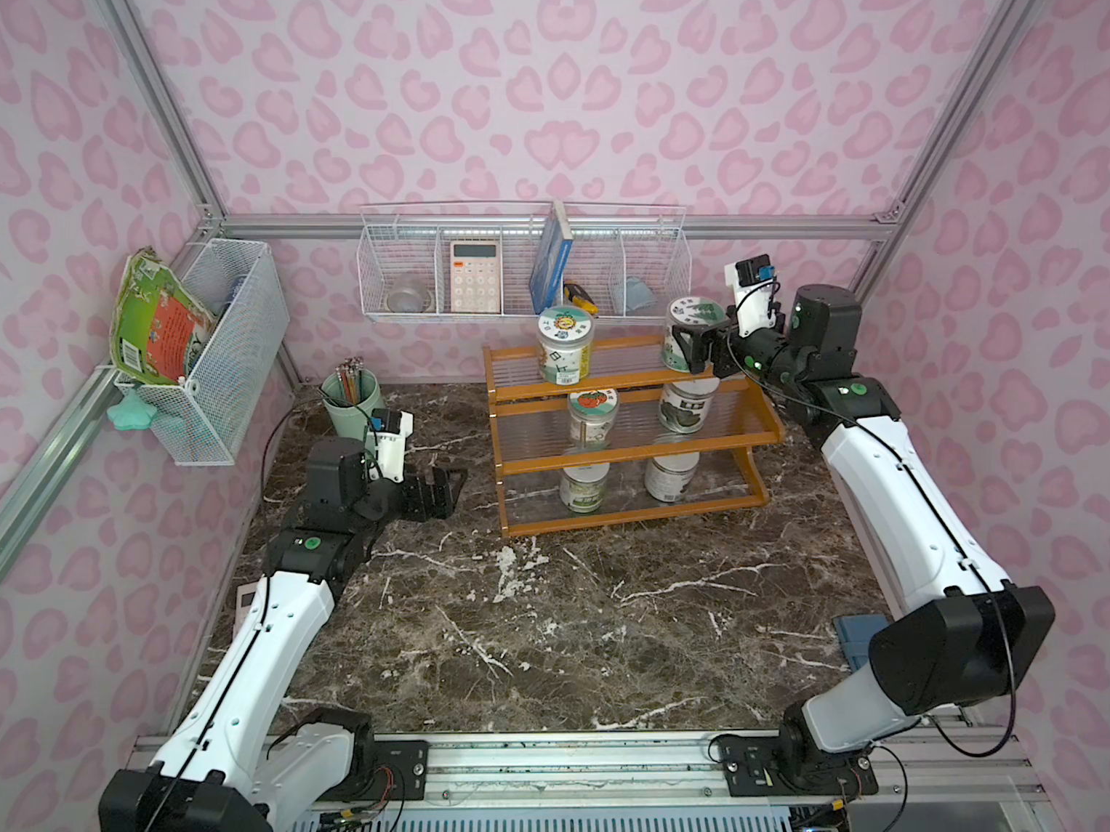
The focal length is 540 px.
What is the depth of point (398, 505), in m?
0.678
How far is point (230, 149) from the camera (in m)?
0.885
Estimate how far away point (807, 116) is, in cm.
86.1
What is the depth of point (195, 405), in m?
0.720
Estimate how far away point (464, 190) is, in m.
0.947
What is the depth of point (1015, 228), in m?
0.768
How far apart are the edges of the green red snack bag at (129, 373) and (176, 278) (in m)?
0.168
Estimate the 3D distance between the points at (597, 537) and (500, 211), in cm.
61.2
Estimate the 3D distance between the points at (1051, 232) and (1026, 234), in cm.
3.5
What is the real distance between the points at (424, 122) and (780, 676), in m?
1.022
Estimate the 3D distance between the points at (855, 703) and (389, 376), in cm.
104.6
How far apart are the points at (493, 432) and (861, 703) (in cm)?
59.5
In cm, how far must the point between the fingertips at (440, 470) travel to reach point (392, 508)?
13.2
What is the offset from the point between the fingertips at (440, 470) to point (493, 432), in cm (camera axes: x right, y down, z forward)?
7.1, -5.3, 11.9
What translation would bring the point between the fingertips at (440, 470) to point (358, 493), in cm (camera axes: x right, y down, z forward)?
-6.3, 1.0, -18.0
